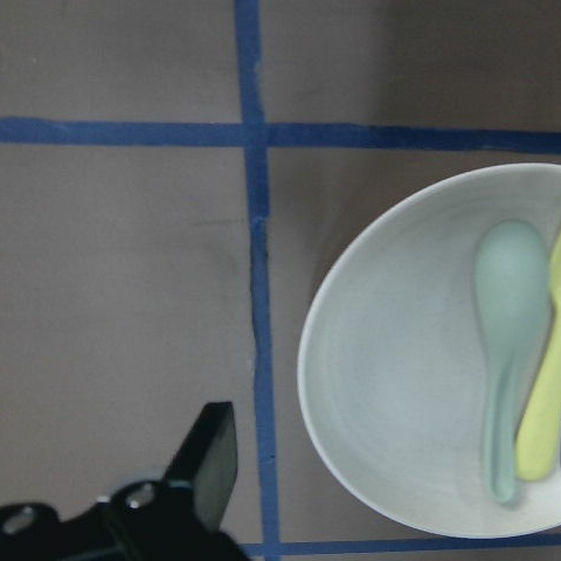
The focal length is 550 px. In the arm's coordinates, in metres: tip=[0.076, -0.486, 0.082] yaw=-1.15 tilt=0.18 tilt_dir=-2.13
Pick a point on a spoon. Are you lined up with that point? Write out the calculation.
Spoon: at (511, 262)
Spot straight below the gripper: (366, 287)
Gap right in the image ≈ 0.068 m
Gap up in the image ≈ 0.009 m
Image right, in the arm's axes = (cos(yaw), sin(yaw)) = (cos(-1.15), sin(-1.15)) = (0.408, -0.913)
Image up, in the arm's axes = (-sin(yaw), cos(yaw)) = (0.913, 0.408)
Move = gap right * image right + gap up * image up = 0.068 * (0.408, -0.913) + 0.009 * (0.913, 0.408) = (0.036, -0.058) m
Target = tip + move = (0.076, -0.486) + (0.036, -0.058) = (0.112, -0.544) m
Length of the move = sqrt(0.036^2 + (-0.058)^2) = 0.068 m
Lined up (within 0.02 m)? 0.068 >= 0.02, so no
